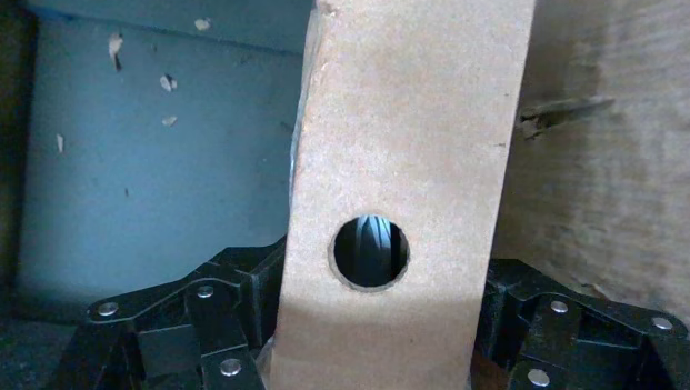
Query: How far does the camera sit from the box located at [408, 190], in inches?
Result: 4.7in.
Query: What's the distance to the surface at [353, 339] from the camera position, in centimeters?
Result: 12.4cm.
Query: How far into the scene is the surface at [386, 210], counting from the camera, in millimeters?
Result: 121mm.
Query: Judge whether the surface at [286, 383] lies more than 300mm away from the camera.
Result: No.
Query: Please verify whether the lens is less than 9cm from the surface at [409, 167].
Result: No.
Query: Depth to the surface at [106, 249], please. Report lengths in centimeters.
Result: 26.1cm.
